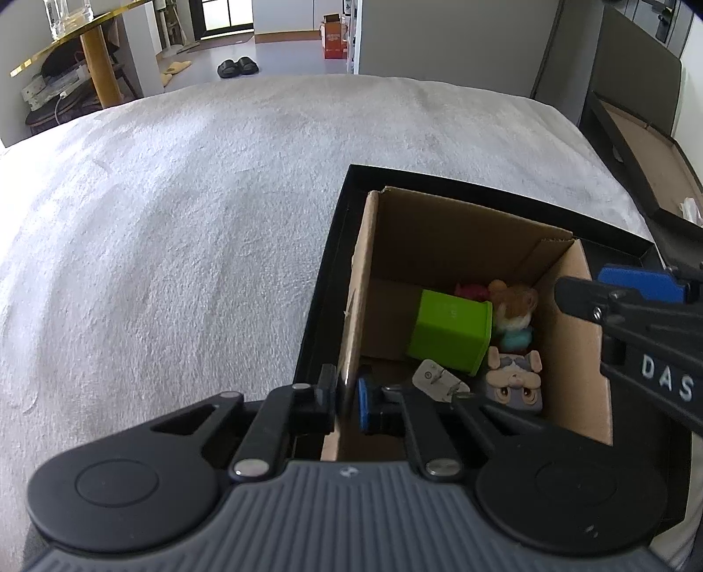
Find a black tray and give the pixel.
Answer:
[628, 244]

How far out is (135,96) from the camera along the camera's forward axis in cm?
111.7

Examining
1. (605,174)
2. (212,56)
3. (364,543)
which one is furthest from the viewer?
(212,56)

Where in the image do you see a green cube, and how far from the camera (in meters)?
(450, 330), 0.182 meters

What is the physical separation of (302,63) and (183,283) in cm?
189.4

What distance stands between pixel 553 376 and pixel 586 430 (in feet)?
0.169

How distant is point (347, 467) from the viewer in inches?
2.36

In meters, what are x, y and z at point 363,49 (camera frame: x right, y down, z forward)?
(0.071, -1.050, 1.118)

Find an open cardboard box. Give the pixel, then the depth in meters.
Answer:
[478,240], 0.193 meters

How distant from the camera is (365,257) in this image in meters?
0.151

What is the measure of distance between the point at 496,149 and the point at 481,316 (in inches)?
12.94

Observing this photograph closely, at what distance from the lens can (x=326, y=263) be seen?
0.823 ft

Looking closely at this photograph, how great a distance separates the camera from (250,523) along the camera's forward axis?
1.70 inches

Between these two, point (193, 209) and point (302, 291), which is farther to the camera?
point (193, 209)

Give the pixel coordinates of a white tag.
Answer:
(441, 380)

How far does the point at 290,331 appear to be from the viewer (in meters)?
0.239

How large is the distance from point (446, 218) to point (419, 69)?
1412 mm

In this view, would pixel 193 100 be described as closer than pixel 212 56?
Yes

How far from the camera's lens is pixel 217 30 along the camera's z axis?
2002 mm

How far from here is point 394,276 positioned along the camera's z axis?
240 mm

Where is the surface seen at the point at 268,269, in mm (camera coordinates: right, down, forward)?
(-66, -21, 269)

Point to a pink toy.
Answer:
(470, 291)
